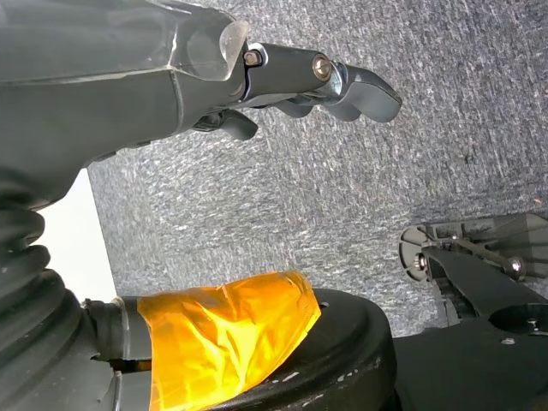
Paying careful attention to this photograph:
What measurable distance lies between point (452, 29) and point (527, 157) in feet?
1.099

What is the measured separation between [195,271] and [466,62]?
1126 millimetres

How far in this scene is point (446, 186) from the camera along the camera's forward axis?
33.64 inches

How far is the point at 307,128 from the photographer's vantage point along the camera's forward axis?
107.0 centimetres

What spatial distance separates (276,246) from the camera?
1.182 m

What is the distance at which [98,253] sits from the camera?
1795mm

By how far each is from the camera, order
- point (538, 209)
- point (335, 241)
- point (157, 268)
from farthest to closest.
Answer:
point (157, 268) > point (335, 241) > point (538, 209)

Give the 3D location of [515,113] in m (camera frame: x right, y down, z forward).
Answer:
(0.518, -0.197, 0.754)

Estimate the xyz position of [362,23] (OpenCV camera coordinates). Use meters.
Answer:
(0.230, -0.470, 0.939)

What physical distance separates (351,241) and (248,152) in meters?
0.448

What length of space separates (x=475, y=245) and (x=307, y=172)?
0.490 m

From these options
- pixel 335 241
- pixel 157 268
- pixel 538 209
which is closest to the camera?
pixel 538 209

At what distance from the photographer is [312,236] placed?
1.098 m

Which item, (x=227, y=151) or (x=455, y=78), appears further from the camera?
(x=227, y=151)

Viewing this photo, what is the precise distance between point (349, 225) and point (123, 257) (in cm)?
115.4

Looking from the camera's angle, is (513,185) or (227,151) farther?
(227,151)

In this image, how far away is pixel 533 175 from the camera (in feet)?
2.442

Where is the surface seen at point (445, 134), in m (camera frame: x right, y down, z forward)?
(0.406, -0.167, 0.845)

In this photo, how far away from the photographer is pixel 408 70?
2.891 ft

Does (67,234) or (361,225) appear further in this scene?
(67,234)

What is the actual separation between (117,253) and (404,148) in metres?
1.398

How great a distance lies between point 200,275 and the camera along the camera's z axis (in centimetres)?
141.9

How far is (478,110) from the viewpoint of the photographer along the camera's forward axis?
31.37 inches
